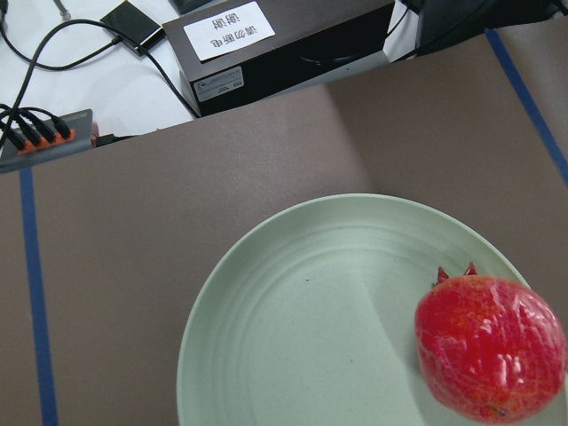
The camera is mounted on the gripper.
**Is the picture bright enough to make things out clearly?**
Yes, it's evenly lit and clear

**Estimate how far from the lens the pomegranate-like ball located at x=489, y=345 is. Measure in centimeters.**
~19.6 centimeters

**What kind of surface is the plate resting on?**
It rests on a flat brownish surface marked with blue lines.

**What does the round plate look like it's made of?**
Plastic or glazed ceramic

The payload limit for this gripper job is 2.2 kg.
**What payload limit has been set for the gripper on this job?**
2.2 kg

